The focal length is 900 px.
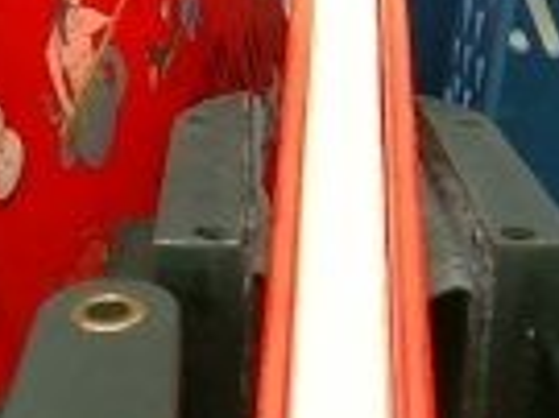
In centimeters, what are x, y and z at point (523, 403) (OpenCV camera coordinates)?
(2.1, 1.7, 8.0)

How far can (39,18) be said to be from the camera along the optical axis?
0.122 meters

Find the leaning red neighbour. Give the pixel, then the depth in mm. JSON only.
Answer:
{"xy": [60, 10], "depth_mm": 127}

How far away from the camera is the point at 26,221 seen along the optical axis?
121mm

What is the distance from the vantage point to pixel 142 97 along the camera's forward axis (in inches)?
6.34

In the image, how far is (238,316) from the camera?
0.255 ft

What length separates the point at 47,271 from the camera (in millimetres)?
121

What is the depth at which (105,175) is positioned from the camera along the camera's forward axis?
5.66 inches

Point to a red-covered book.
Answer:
(341, 31)

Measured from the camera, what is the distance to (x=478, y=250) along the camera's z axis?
0.079 m

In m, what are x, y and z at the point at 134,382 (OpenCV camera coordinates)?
(-0.010, 0.012, 0.062)

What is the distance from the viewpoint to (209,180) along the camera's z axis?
86 mm
